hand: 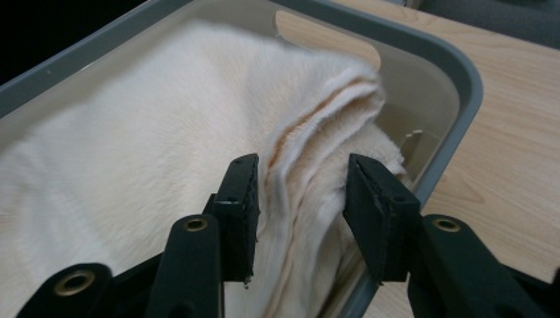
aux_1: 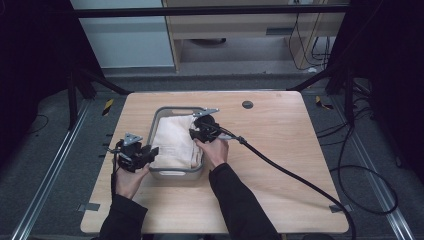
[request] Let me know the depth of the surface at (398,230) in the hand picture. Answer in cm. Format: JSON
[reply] {"answer_cm": 6.9}
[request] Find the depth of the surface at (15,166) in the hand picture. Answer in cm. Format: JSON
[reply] {"answer_cm": 13.8}
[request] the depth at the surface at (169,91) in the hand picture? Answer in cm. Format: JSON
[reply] {"answer_cm": 16.0}
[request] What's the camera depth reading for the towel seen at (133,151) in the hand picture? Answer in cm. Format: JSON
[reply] {"answer_cm": 13.6}
